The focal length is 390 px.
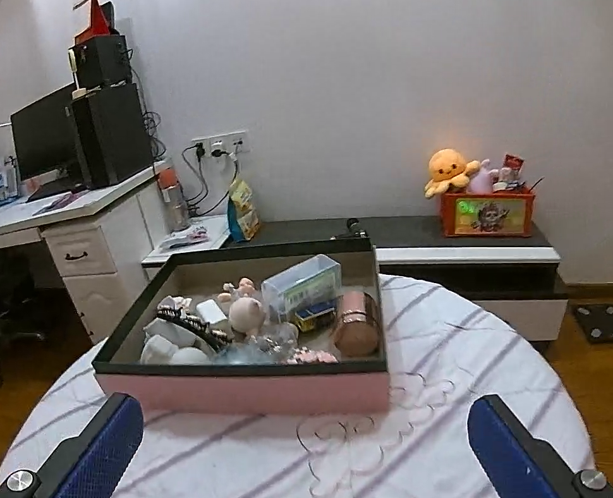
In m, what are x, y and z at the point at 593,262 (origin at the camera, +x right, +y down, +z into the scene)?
(1.289, 0.025, 1.405)

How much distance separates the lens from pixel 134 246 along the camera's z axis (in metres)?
1.35

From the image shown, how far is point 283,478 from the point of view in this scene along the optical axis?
260 mm

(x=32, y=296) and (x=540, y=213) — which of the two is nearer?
(x=540, y=213)

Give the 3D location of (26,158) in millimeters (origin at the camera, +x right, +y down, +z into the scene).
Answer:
(-1377, -490, 1538)

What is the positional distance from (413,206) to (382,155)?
0.784 ft

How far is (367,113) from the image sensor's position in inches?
54.34

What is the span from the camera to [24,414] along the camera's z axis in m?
1.24

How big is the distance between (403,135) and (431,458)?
1.30m

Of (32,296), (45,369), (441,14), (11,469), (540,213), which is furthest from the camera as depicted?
(32,296)

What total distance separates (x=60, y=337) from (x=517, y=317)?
2.12m

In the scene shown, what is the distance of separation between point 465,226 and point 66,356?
184.6 centimetres

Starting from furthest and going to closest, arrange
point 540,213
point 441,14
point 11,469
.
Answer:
point 540,213, point 441,14, point 11,469

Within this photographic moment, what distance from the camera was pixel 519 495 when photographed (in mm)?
68

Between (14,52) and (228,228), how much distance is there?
64.15 inches

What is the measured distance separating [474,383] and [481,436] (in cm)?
25.4

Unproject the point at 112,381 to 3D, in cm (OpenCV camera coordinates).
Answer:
(-19.0, 12.5, 33.0)

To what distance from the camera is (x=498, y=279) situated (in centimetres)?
117.7

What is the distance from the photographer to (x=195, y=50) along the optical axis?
4.510 feet

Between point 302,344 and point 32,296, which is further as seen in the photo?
point 32,296

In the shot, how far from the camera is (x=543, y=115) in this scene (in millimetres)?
1229

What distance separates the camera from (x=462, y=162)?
4.058 ft

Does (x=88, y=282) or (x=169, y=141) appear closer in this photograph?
(x=88, y=282)
